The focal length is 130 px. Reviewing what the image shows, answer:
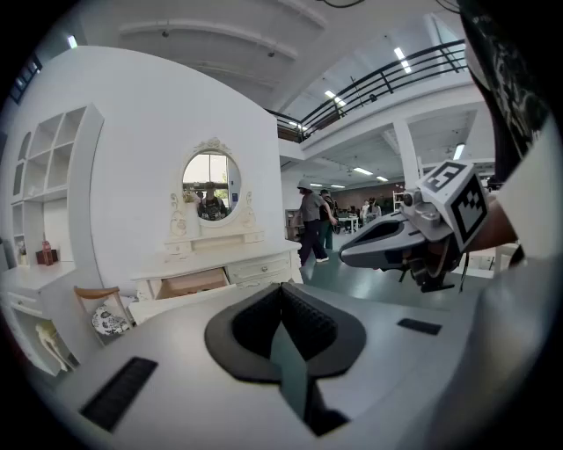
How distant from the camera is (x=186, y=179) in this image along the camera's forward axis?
84.5 cm

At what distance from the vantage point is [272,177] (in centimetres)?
123.4

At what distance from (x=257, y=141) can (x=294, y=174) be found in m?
4.012

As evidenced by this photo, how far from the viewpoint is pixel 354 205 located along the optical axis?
20.315 feet

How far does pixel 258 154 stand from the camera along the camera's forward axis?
44.76 inches

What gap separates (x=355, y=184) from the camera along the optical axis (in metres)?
6.132

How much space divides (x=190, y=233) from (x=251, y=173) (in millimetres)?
682

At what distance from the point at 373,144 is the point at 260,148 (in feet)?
10.658

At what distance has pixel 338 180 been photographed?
19.006 feet

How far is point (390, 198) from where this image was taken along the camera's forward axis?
5.274 m

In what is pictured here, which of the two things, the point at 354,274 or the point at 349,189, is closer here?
the point at 354,274

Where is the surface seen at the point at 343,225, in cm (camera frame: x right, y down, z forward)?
(273.3, 16.6, 543.3)

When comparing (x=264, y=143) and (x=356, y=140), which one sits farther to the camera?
(x=356, y=140)

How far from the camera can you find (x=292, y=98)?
295.2cm

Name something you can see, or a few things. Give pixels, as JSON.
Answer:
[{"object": "oval mirror", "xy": [211, 184]}]

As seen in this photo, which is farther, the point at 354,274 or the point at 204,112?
the point at 354,274

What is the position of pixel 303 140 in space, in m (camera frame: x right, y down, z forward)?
(0.684, -2.392, 3.494)

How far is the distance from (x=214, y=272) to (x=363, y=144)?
396.2cm
